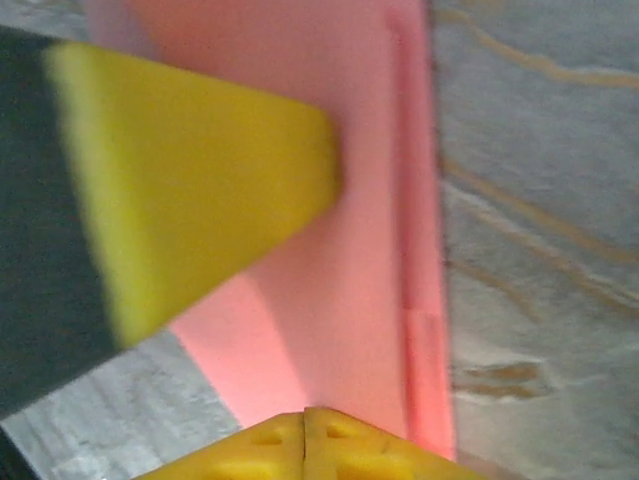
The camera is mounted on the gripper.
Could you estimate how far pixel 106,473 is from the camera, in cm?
The depth is 20.8 cm.
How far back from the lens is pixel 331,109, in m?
Around 0.079 m.
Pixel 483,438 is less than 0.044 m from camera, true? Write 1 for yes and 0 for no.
0
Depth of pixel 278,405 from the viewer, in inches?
Pixel 278,405 sits about 4.3 in away.
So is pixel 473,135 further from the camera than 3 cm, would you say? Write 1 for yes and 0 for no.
1
